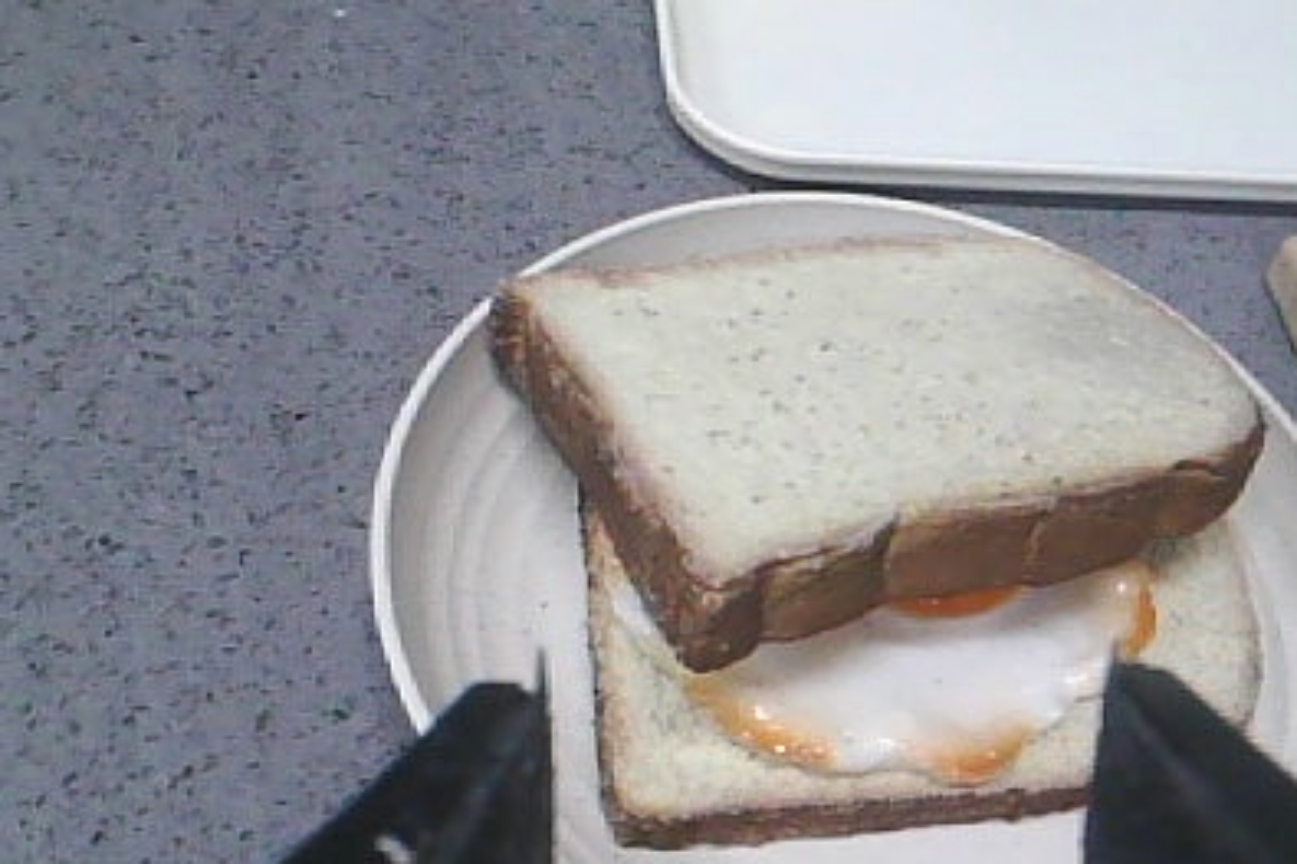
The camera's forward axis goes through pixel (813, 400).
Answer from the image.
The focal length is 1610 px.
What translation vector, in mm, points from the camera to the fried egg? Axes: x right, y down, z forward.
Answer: (23, 53, 298)
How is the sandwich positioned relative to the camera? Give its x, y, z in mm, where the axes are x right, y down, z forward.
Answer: (16, 15, 287)
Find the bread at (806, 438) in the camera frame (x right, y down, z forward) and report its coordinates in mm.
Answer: (-1, 7, 294)
